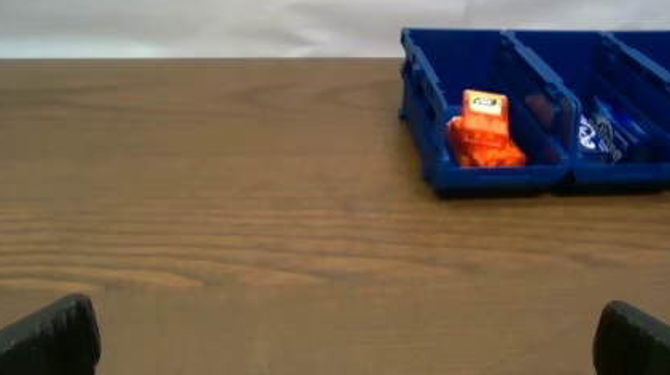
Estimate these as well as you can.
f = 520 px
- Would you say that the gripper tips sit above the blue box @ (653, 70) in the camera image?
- No.
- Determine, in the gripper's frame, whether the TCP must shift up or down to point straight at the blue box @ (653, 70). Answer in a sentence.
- In the gripper frame, pointing straight at the blue box @ (653, 70) requires the gripper to move down.
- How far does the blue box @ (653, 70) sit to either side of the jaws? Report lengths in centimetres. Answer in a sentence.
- Laterally, the blue box @ (653, 70) lies away from the gripper tips by 23.6 cm to the right.
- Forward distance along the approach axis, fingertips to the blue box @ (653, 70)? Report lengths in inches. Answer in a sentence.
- Along the gripper's pointing direction, the blue box @ (653, 70) lies ahead of the fingertips by 13.5 in.
